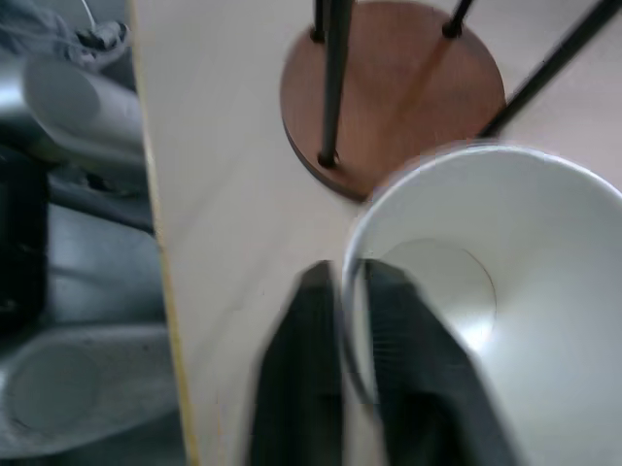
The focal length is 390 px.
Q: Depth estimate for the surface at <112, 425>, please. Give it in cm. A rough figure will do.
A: Around 31 centimetres.
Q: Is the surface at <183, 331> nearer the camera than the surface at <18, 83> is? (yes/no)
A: Yes
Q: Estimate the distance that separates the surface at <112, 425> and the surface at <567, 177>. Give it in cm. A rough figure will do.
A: My estimate is 35 centimetres.
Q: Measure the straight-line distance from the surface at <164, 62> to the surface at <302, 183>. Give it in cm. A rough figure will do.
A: Best guess: 10 centimetres.
